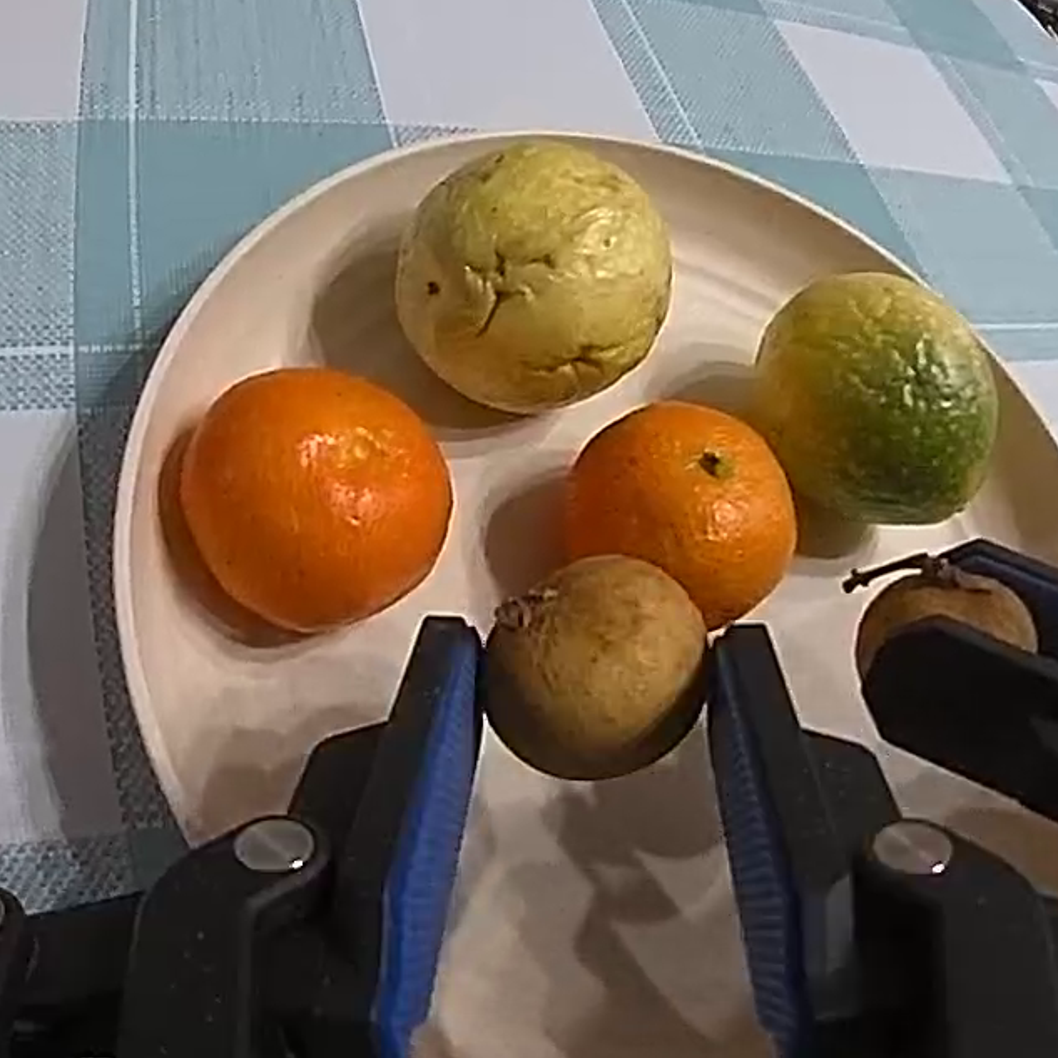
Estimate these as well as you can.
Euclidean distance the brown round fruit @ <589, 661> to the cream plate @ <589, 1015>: 0.068 m
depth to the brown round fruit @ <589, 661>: 0.114 m
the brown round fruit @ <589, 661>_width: 0.025 m
